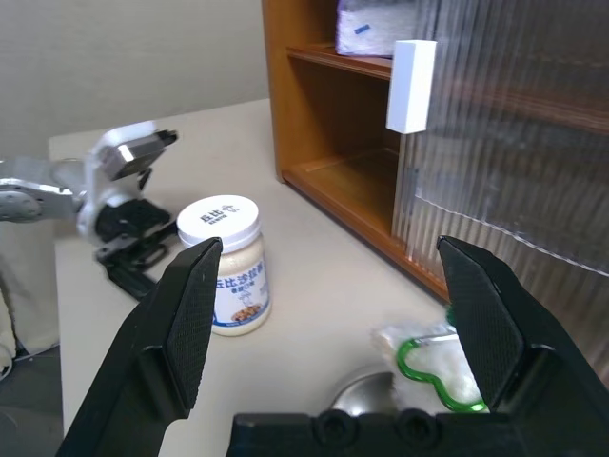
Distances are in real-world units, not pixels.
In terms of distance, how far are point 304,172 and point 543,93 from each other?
0.289 m

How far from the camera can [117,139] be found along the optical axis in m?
0.281

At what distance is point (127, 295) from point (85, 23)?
2.502ft

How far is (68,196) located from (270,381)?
0.813 ft

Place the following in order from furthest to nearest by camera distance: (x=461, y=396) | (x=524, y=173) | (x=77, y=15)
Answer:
1. (x=77, y=15)
2. (x=524, y=173)
3. (x=461, y=396)

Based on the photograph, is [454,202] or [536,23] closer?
[536,23]

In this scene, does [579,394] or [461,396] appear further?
[461,396]

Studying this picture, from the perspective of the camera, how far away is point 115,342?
69 mm

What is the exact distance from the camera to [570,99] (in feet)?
0.583

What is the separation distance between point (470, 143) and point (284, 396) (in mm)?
202

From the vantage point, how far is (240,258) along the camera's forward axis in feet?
0.814

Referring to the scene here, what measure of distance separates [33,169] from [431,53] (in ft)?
1.145

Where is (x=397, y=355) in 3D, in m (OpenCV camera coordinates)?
(0.043, 0.056, 0.167)

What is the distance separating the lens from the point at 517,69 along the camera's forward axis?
0.194 m

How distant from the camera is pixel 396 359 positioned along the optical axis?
0.551 ft

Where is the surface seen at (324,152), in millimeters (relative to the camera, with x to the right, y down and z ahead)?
(31, -95, 470)

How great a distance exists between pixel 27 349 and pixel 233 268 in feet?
3.814

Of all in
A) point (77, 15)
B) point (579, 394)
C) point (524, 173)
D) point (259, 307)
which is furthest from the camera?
point (77, 15)

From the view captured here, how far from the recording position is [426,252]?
11.64 inches

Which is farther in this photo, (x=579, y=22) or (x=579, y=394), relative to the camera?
(x=579, y=22)

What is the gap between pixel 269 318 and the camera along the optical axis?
309 mm

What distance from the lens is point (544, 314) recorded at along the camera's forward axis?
0.073 meters

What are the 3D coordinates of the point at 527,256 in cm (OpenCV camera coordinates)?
(13.5, 1.6, 22.1)
